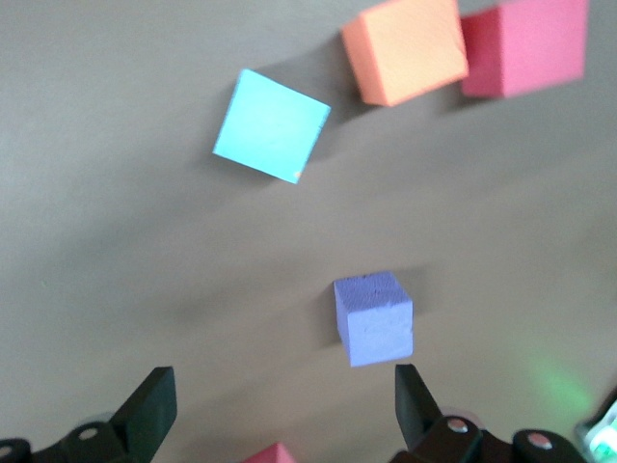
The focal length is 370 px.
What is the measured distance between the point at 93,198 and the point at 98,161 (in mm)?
32

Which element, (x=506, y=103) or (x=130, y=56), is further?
(x=506, y=103)

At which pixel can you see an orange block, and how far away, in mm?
(405, 51), 239 mm

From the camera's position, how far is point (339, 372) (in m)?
0.42

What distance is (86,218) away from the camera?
314 millimetres

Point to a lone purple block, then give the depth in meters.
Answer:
(374, 318), 0.323 meters

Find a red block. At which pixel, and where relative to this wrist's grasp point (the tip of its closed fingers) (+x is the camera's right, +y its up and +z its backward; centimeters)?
[525, 47], offset (15.6, 18.5, -8.6)

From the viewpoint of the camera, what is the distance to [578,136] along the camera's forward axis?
0.34 metres

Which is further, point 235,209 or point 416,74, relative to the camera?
point 235,209

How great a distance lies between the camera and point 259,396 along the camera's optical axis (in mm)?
415

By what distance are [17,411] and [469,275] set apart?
0.49 m

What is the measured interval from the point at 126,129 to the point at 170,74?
0.182 feet

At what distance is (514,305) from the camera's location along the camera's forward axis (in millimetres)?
411

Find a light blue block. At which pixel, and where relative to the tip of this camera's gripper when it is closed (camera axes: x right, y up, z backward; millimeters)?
(272, 125), offset (-15, 131, -86)

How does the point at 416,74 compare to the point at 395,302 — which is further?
the point at 395,302

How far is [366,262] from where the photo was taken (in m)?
0.37

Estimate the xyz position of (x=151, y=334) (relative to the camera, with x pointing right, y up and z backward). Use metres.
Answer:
(-0.157, -0.100, -0.366)

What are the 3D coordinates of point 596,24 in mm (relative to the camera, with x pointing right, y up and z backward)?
(237, 173, -308)

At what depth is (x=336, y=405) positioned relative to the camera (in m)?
0.43

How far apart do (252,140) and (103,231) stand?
167 mm

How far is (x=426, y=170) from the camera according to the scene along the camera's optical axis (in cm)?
33.7
